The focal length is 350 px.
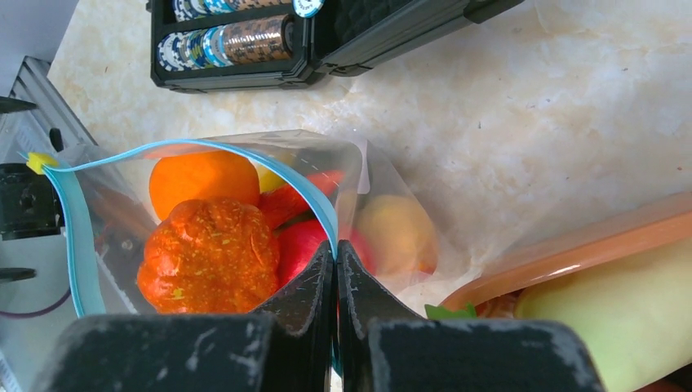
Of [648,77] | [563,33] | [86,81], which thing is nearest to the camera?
[648,77]

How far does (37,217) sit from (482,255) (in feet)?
1.619

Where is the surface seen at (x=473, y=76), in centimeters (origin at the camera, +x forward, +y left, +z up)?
(31.4, -11.4, 10.9)

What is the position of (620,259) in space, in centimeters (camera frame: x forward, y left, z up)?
(16.2, -12.8, -2.8)

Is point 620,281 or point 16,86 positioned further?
point 16,86

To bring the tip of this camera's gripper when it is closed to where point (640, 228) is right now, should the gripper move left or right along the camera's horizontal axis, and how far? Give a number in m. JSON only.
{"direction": "right", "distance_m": 0.118}

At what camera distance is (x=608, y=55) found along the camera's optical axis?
0.273 m

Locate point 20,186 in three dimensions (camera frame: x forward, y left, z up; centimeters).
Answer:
(39.8, 37.1, 1.3)

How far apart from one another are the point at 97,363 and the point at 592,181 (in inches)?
13.16

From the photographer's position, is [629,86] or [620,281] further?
[629,86]

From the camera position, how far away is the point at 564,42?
285mm

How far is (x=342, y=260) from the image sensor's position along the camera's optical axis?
4.67 inches

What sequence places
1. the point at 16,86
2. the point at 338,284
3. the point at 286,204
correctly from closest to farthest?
the point at 338,284 < the point at 286,204 < the point at 16,86

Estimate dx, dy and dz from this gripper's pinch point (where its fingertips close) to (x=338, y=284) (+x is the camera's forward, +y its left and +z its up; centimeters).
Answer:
(-4.4, -0.2, -0.5)

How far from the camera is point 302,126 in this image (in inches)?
15.22

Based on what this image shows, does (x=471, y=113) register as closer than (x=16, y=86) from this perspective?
Yes

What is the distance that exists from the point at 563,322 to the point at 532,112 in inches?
7.78

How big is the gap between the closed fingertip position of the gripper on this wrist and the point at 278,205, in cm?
9.4

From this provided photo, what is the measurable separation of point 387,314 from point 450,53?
30.3 cm

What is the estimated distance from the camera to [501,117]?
30.6 centimetres

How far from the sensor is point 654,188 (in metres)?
0.265

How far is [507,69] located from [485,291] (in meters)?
0.224

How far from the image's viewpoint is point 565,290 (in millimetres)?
163

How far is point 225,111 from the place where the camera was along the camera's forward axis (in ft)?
1.406

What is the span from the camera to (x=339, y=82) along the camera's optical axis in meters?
0.366

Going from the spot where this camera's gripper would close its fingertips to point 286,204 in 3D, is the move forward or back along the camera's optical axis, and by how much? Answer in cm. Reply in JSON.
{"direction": "forward", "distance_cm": 8.5}

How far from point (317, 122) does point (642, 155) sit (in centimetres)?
28.6
